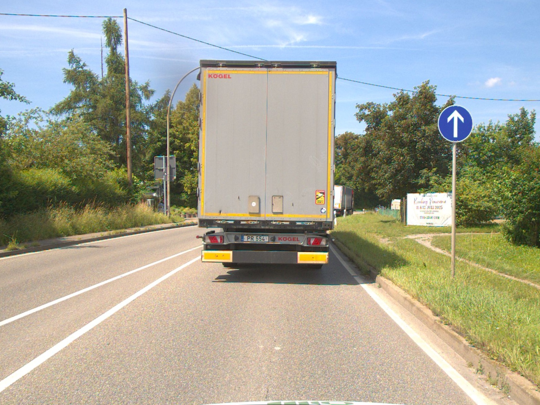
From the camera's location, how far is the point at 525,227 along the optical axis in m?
20.1

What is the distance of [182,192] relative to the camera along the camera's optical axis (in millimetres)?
61012

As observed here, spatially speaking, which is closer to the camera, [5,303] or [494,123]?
[5,303]

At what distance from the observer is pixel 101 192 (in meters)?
27.2

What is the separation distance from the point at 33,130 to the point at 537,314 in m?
23.0

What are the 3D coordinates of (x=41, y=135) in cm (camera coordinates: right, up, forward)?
(-1055, 295, 2538)

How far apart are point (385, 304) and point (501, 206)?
13.9 m

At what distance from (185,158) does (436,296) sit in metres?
54.4

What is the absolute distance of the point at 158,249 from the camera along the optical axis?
55.9ft

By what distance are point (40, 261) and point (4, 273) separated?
2.31m

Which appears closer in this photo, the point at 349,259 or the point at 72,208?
the point at 349,259

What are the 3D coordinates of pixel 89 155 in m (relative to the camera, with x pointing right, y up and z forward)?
(-8.31, 2.08, 25.22)

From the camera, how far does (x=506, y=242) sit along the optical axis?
19.5 meters

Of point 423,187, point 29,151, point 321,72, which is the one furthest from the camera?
point 423,187

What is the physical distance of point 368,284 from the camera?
408 inches

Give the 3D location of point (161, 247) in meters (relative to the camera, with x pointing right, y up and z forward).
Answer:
(-3.51, -1.39, 17.71)

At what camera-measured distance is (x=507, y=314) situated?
244 inches

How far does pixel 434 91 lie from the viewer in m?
34.8

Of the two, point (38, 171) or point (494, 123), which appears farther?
point (494, 123)

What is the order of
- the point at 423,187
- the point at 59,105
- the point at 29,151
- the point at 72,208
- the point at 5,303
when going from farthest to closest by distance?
the point at 59,105
the point at 423,187
the point at 72,208
the point at 29,151
the point at 5,303

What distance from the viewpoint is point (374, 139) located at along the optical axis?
4253cm

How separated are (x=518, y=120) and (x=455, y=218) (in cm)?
1981

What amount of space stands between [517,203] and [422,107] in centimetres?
1677
